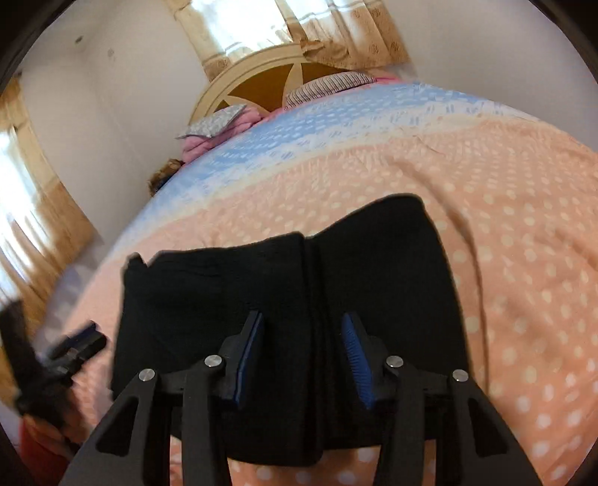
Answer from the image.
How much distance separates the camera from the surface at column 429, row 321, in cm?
10.7 centimeters

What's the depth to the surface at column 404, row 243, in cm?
13.8 centimeters

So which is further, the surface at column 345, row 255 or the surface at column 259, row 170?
the surface at column 259, row 170

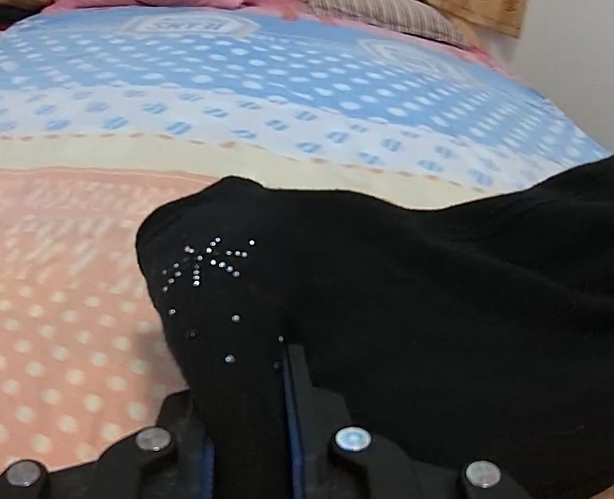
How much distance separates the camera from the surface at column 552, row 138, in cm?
73.7 centimeters

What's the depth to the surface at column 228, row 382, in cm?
9.4 centimeters

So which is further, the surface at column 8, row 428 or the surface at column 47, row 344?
the surface at column 47, row 344

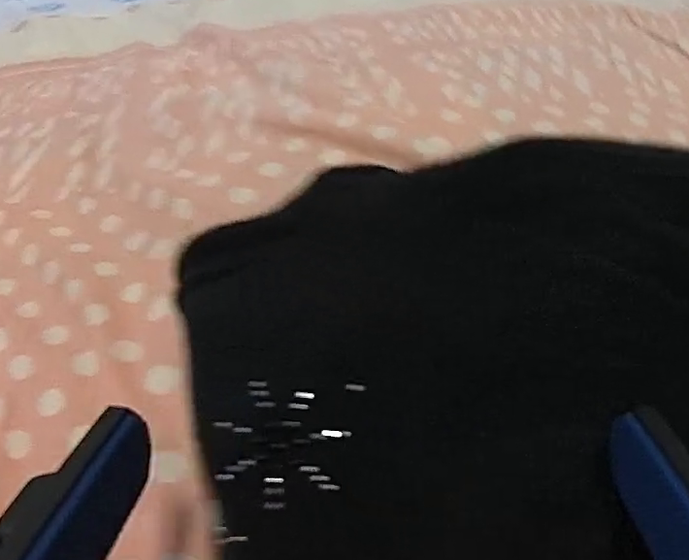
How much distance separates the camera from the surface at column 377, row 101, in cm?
28.2 centimeters

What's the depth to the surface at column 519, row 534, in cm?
11.6 centimeters

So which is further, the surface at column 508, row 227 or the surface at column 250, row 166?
the surface at column 250, row 166

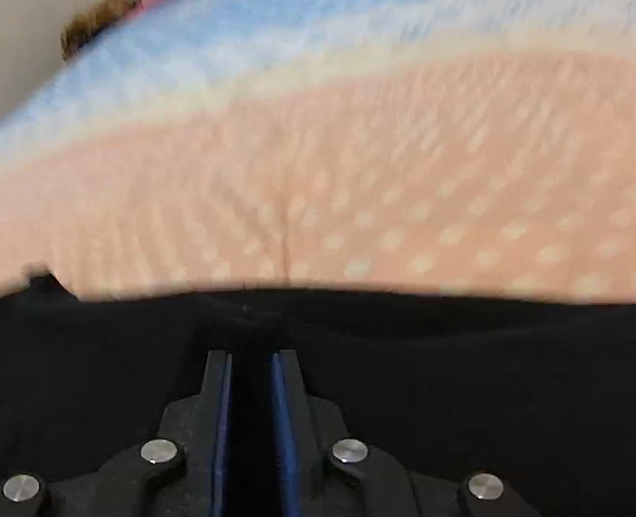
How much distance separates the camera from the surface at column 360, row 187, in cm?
23.1 centimeters

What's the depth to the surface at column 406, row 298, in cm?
16.9 centimeters

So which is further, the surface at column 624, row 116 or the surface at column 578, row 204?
the surface at column 624, row 116

